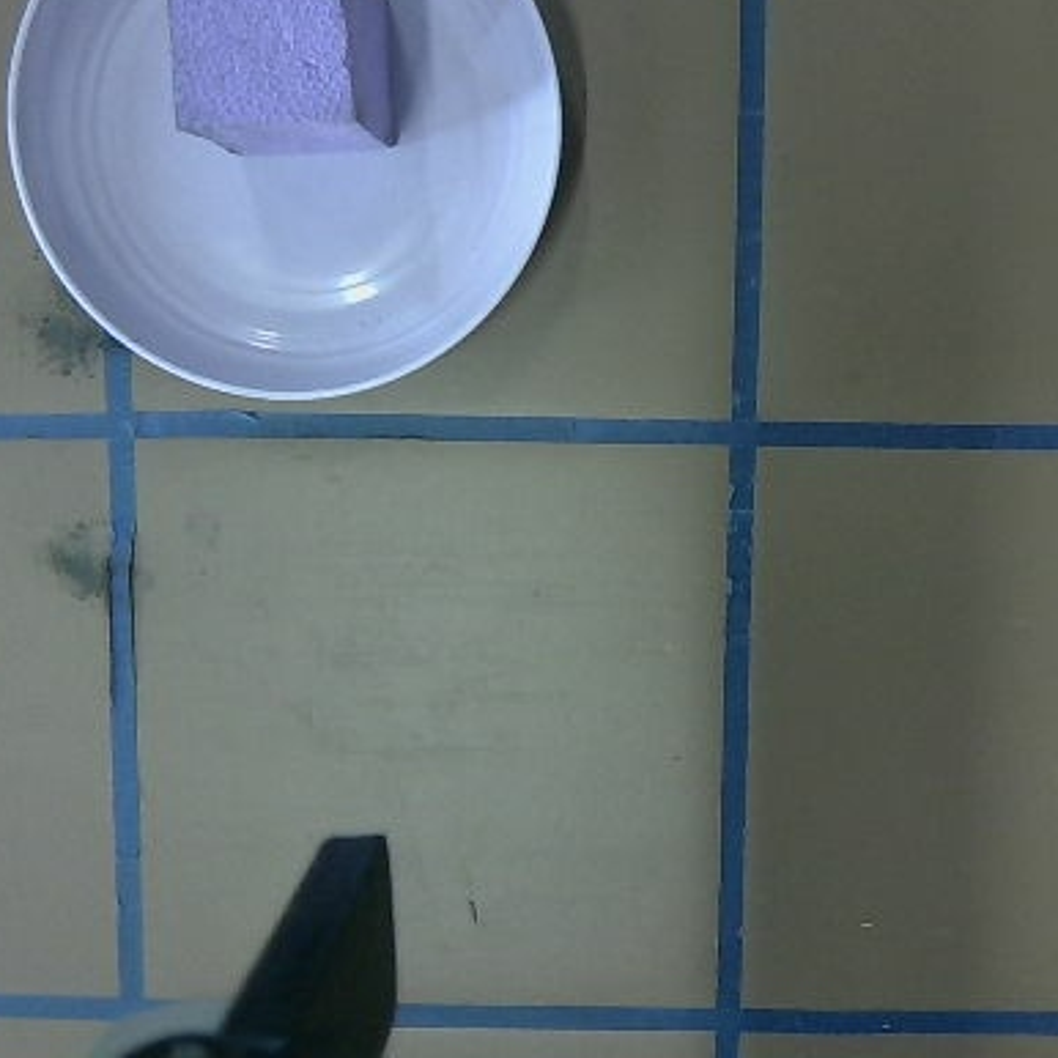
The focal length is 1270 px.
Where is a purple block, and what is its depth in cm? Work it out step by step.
Location: (283, 58)
Edges: (174, 57), (390, 42)
Size in the image = √((390 − 174)² + (57 − 42)²) = 217 px
Actual size ≈ 7.6 cm
Depth = focal length × actual size ÷ size in the image = 1270 × 7.6 ÷ 217 = 44.5 cm
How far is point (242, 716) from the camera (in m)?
0.500
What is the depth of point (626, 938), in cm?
50.8
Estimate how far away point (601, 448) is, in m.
0.491
